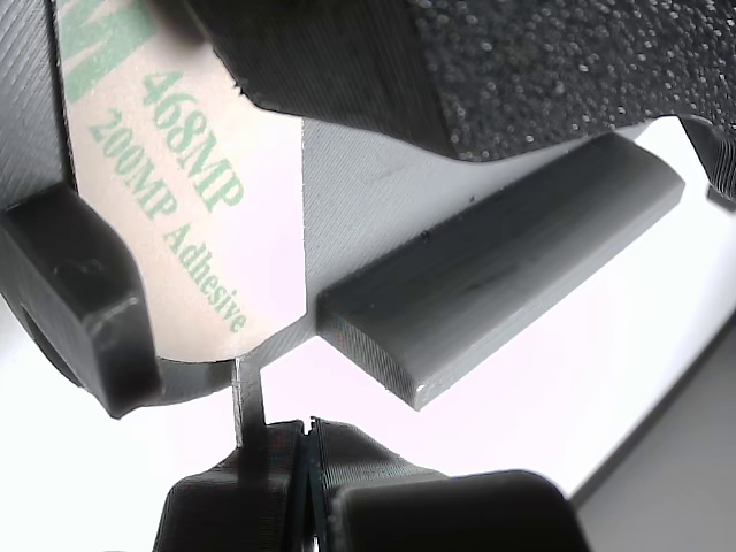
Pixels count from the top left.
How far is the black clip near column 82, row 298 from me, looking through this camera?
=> It's roughly 6.1 cm from the lens.
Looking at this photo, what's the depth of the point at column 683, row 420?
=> It's about 81.3 cm away.
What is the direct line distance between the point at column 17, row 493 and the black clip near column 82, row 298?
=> That's roughly 10.4 cm.
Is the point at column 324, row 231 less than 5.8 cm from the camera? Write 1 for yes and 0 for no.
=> 0
